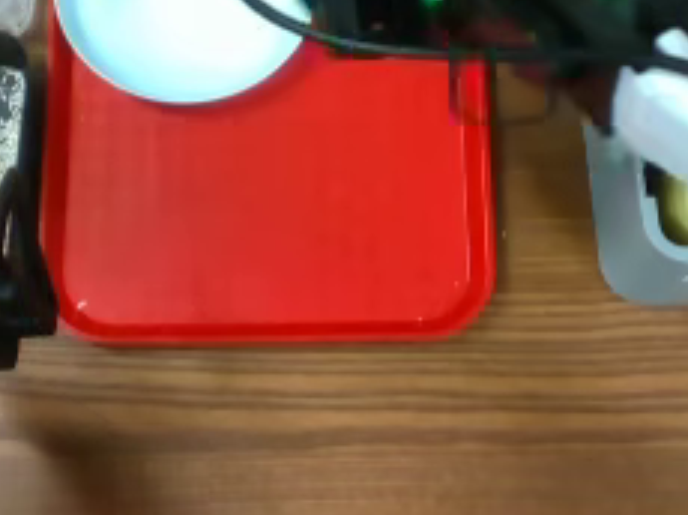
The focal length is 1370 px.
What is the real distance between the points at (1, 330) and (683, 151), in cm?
37.3
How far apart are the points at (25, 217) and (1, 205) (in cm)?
2.4
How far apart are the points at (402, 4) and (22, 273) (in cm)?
24.8
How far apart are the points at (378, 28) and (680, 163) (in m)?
0.199
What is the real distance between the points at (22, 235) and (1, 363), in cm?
6.8
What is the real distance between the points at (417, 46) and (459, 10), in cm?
4.9
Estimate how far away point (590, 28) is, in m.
0.506
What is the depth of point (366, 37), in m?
0.668
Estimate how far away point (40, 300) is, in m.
0.705
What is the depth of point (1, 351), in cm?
70.3
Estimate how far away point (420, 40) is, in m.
0.683
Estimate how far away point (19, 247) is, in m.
0.727
